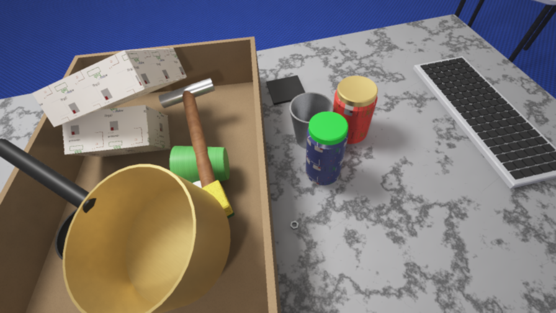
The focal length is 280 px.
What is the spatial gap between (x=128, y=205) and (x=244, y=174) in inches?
8.60

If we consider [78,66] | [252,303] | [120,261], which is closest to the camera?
[120,261]

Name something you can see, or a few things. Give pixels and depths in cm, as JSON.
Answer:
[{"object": "box", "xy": [117, 132], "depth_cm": 50.8}, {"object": "jar", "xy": [356, 105], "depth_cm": 50.5}, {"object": "hammer", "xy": [194, 123], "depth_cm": 52.7}, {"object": "tile", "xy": [285, 89], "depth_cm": 69.6}]

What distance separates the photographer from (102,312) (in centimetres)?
30.8

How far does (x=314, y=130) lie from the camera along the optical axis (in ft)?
1.45

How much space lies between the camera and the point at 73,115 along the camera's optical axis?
0.47 metres

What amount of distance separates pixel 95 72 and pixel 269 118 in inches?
13.37

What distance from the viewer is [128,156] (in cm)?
60.5

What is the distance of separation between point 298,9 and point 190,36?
89.7 centimetres

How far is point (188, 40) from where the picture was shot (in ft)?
7.06

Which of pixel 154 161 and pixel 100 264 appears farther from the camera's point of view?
pixel 154 161

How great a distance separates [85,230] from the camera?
0.36m

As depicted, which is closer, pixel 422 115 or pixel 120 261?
pixel 120 261

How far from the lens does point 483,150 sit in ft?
1.82

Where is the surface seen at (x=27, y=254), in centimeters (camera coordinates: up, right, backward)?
(-15.6, -39.7, -45.1)

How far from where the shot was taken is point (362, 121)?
0.54 metres

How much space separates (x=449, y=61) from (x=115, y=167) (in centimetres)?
81.6

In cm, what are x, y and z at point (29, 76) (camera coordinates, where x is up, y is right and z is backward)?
(55.9, -174.2, -199.7)
